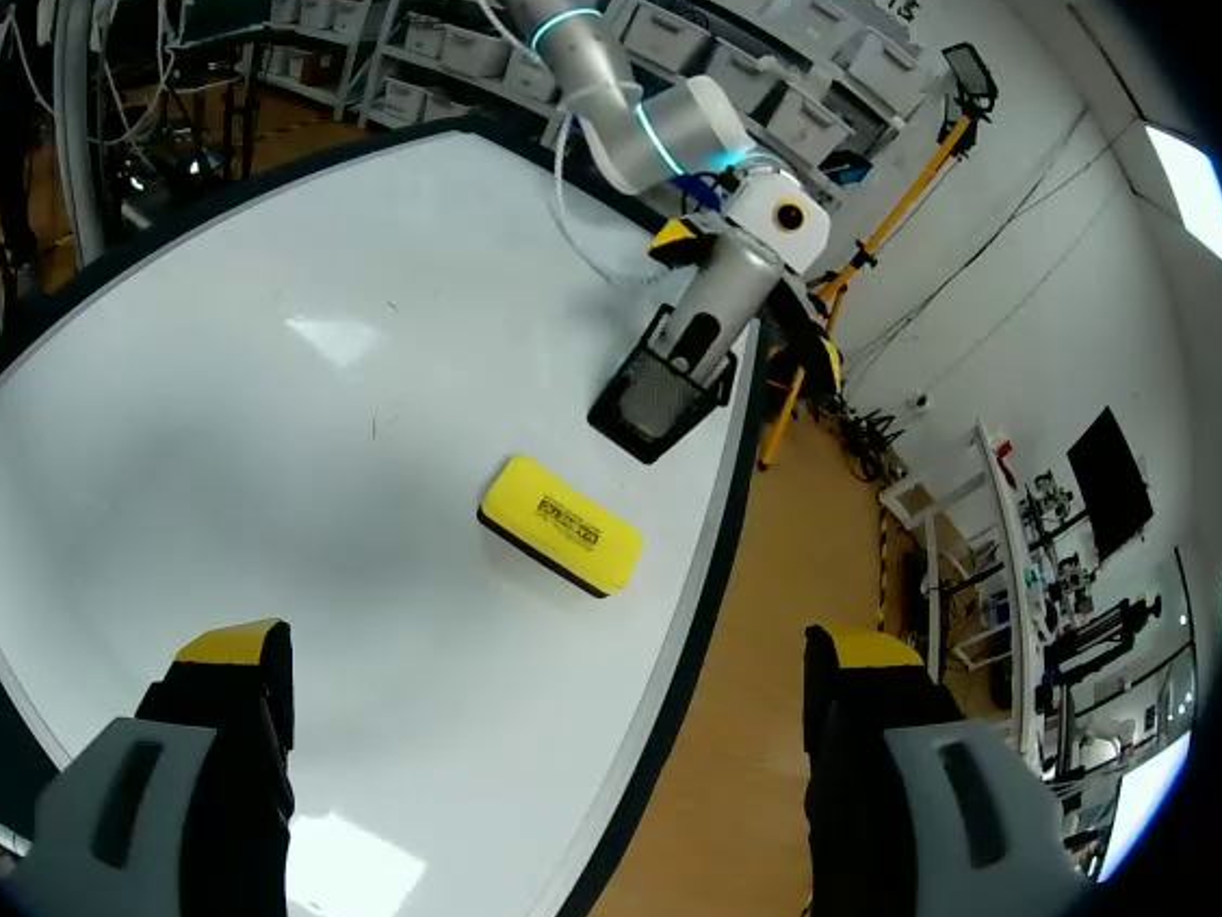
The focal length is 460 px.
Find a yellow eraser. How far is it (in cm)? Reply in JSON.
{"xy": [568, 532], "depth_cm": 29.3}
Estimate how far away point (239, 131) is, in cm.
166.9
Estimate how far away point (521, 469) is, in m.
0.305
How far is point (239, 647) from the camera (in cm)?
6.9
